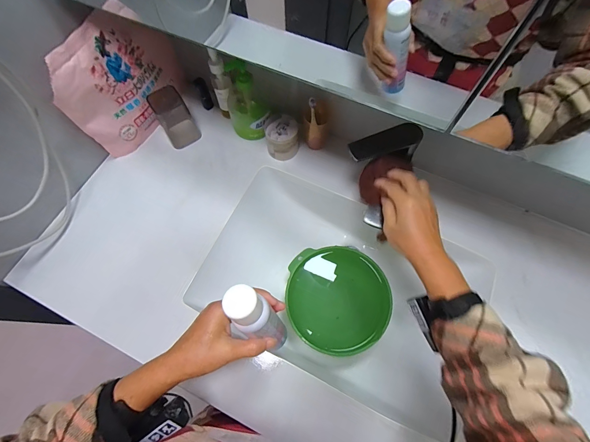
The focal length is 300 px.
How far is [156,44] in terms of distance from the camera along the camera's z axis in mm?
555

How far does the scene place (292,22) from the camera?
4.838 feet

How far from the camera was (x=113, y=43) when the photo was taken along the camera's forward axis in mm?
483

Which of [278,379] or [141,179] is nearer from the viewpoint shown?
[278,379]

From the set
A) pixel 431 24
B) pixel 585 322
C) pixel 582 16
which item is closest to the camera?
pixel 582 16

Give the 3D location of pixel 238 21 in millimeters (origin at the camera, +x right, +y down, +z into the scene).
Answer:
(-138, -490, 722)

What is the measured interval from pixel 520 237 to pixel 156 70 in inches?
29.48

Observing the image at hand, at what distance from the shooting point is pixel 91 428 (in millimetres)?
283

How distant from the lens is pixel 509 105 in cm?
40.9

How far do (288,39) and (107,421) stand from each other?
2.659ft

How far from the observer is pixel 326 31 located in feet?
4.793

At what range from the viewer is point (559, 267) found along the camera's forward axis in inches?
20.08

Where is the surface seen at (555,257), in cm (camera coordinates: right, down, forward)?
(45.5, 6.4, 51.5)

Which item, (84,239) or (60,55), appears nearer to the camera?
(60,55)

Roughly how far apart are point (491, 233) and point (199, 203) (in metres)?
0.556

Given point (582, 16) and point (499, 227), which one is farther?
point (499, 227)

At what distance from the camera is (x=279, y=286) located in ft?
2.012

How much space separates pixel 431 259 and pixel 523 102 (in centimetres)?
25.9

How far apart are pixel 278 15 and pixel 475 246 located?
70.42 inches

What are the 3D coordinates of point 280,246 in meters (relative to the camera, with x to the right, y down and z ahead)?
(-0.031, 0.054, 0.619)

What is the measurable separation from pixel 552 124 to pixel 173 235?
640mm

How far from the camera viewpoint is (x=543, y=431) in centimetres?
23.8

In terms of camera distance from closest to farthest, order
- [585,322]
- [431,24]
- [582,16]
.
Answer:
1. [582,16]
2. [585,322]
3. [431,24]
